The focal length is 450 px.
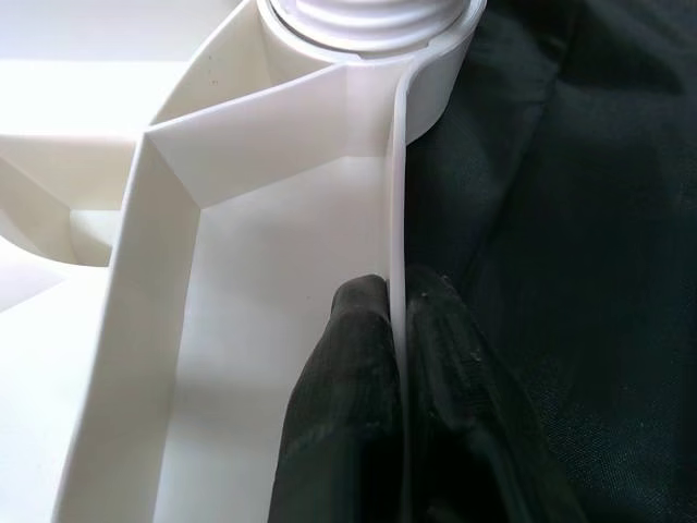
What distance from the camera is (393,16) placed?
0.389ft

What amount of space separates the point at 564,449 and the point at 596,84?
0.130 metres

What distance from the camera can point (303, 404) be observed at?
63mm

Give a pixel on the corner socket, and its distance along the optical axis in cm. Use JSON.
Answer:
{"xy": [370, 26], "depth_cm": 12.0}

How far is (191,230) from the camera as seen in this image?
13.7 centimetres

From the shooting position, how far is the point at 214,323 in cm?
12.6

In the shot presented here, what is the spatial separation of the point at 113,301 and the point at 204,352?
0.108 ft

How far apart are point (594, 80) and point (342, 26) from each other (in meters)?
0.103

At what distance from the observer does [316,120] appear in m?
0.130

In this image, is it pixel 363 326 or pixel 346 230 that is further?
pixel 346 230

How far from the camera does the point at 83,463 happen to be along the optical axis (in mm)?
85

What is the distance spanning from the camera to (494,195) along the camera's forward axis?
0.464 ft

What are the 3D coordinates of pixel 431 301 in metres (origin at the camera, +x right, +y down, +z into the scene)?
(0.013, 0.007, 0.072)

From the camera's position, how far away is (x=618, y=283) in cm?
12.9

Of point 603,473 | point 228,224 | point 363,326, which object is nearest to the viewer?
point 363,326

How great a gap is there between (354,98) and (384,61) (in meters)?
0.014

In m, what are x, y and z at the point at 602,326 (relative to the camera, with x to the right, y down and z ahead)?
(0.069, 0.018, 0.122)

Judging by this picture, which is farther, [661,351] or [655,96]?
[655,96]
